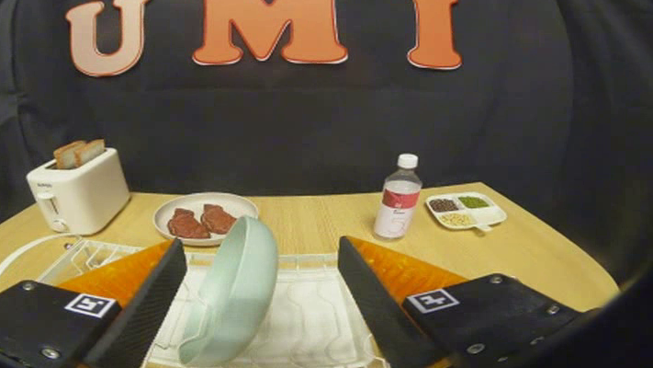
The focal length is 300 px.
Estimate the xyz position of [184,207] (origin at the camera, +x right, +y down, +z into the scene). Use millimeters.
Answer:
(-282, 61, 557)

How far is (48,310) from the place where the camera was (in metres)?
0.053

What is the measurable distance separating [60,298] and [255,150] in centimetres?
63.8

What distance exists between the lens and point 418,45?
61.6 centimetres

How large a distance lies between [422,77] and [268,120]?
1.266ft

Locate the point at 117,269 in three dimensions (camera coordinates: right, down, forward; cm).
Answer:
(-8.4, 4.6, 10.0)

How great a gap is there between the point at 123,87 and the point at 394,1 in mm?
700

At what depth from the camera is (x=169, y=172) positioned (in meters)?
0.678

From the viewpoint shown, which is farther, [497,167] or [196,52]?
[497,167]

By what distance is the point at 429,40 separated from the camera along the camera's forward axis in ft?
2.011

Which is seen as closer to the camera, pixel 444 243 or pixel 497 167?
pixel 444 243

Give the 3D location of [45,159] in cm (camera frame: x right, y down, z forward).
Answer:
(-79.9, -4.6, 58.6)

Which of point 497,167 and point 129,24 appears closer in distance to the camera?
point 129,24

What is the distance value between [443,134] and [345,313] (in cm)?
55.9

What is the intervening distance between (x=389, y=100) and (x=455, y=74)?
0.663 ft

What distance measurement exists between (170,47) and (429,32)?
24.24 inches

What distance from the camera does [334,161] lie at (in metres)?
0.713

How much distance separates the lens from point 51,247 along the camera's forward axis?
342mm

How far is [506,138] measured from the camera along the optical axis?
2.470 feet

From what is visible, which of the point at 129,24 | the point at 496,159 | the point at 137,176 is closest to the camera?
the point at 129,24

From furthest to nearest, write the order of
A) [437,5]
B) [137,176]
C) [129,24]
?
1. [137,176]
2. [437,5]
3. [129,24]

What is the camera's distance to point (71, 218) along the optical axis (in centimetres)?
37.5

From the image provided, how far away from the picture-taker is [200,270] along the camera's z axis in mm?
391
